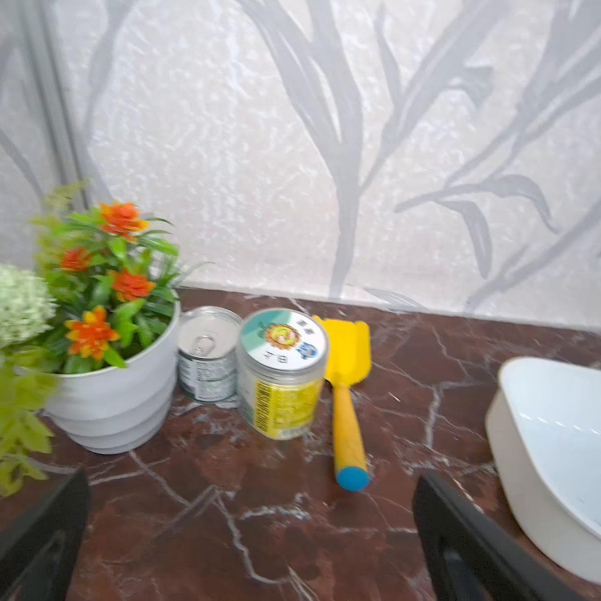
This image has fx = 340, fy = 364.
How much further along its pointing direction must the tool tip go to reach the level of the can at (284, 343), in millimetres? 186
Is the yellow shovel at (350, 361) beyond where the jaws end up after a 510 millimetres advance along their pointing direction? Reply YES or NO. NO
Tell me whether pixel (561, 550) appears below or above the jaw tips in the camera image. below
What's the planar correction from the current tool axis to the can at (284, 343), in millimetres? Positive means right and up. 30, -78
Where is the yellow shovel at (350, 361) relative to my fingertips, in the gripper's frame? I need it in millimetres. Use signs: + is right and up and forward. 115, -145, 250
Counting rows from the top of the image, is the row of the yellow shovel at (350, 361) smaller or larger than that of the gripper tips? smaller
